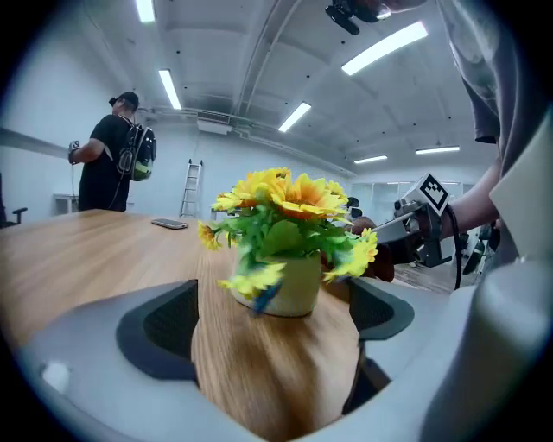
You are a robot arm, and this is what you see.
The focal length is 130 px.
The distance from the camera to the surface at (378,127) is 2.96 m.
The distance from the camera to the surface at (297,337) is 0.11 m.
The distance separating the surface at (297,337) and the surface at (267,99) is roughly 4.15 m.
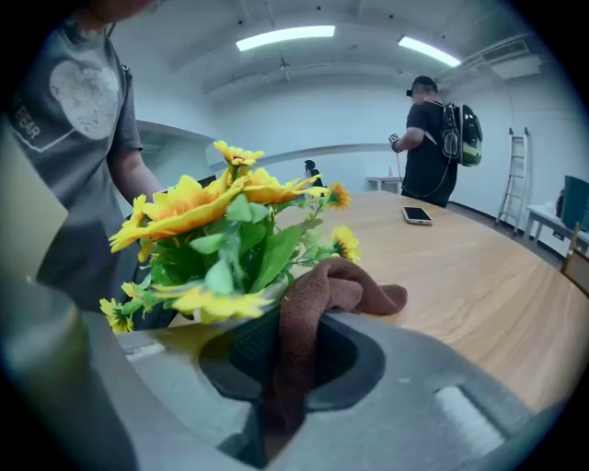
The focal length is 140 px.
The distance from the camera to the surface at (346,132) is 2.34 m.
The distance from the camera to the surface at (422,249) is 0.24 m.
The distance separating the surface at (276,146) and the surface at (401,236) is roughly 2.99 m.
